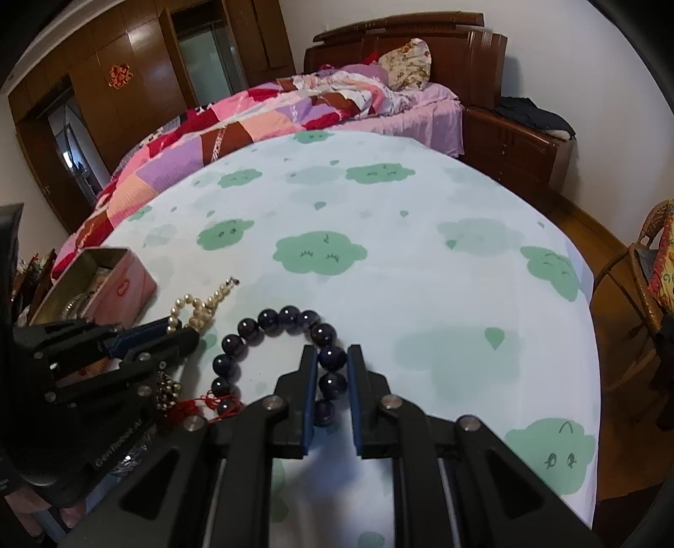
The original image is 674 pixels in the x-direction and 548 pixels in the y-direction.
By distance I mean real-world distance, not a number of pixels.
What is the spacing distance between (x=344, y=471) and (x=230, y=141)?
918 millimetres

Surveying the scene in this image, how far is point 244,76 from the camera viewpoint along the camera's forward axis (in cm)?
216.9

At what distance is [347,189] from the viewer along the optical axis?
0.768 feet

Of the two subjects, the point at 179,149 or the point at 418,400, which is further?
the point at 179,149

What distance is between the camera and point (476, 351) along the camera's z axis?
0.115 meters

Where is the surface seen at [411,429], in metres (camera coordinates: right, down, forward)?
(0.023, 0.040, 0.062)

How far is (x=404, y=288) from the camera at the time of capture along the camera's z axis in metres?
0.153

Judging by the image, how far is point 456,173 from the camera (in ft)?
0.726

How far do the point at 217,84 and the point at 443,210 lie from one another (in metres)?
4.096

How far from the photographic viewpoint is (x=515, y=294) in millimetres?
126

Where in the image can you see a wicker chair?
[642, 289]

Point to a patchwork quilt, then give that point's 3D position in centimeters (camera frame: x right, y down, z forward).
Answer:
[261, 118], at (-25.1, -63.2, 79.3)

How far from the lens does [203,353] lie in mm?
152

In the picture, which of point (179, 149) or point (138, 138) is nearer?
point (179, 149)

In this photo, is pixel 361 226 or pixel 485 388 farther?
pixel 361 226

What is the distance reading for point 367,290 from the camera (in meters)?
0.159

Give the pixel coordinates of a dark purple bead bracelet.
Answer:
(274,323)

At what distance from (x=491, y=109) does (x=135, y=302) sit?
1.516 metres

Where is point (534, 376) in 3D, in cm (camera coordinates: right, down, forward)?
(10.4, 4.5, 9.4)

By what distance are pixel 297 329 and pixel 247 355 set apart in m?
0.035
